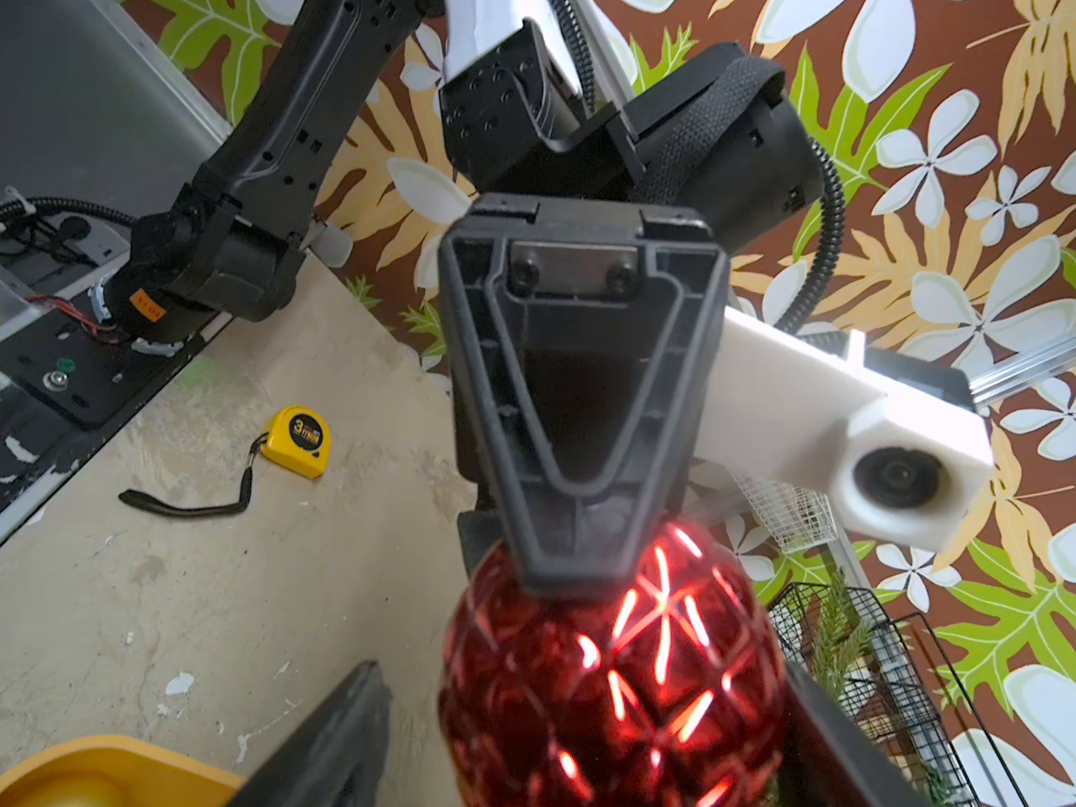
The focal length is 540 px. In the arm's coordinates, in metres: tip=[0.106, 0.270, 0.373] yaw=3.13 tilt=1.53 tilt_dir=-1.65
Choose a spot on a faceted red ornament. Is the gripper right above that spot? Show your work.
Faceted red ornament: pixel (609, 711)
Spot straight below the gripper: (580, 692)
Gap right in the image ~ -0.018 m (measured in the arm's xy plane; from this camera angle, the point appears right of the landing spot)
Gap up in the image ~ -0.016 m
Image right, in the arm's axes = (cos(yaw), sin(yaw)) = (cos(3.13), sin(3.13)) = (-1.000, 0.012)
Image up, in the arm's axes = (-sin(yaw), cos(yaw)) = (-0.012, -1.000)
Move = gap right * image right + gap up * image up = -0.018 * (-1.000, 0.012) + (-0.016) * (-0.012, -1.000) = (0.018, 0.016) m
Target = tip + move = (0.106, 0.270) + (0.018, 0.016) = (0.124, 0.286) m
Length of the move = sqrt(0.018**2 + 0.016**2) = 0.024 m
Lined up (within 0.02 m)? 0.024 >= 0.02, so no
